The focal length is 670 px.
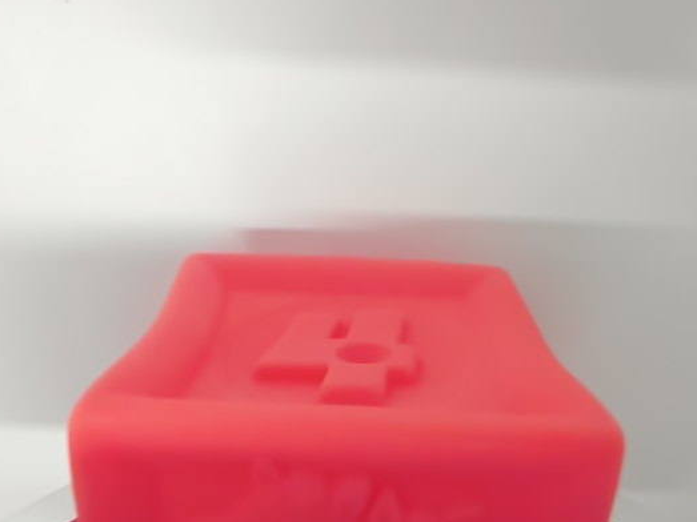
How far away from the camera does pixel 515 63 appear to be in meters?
0.116

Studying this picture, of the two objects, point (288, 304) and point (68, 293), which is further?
point (68, 293)

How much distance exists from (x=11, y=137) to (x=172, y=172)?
1.13 inches

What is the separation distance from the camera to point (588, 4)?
0.372 feet

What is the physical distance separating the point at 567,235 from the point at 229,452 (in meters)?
0.081

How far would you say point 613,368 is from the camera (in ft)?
0.434

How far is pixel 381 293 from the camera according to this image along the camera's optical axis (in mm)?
105

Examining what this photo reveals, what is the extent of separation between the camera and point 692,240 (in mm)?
125

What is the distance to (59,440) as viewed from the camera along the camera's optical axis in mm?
139

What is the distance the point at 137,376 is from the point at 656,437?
0.107 metres

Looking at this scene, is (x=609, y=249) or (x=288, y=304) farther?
(x=609, y=249)

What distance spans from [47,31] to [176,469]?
0.083 m

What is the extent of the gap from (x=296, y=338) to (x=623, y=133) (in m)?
0.071

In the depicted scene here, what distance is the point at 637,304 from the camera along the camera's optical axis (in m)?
0.128

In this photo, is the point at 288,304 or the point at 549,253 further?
the point at 549,253

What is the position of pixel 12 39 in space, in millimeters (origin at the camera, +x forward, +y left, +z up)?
(117, 57, 38)

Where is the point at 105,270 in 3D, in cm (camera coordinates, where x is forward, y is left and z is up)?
(12.8, 4.6, -0.2)

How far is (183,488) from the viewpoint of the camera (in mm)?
70

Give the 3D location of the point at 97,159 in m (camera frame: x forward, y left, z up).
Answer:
(0.122, 0.045, 0.018)

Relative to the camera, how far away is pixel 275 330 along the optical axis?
0.092 meters
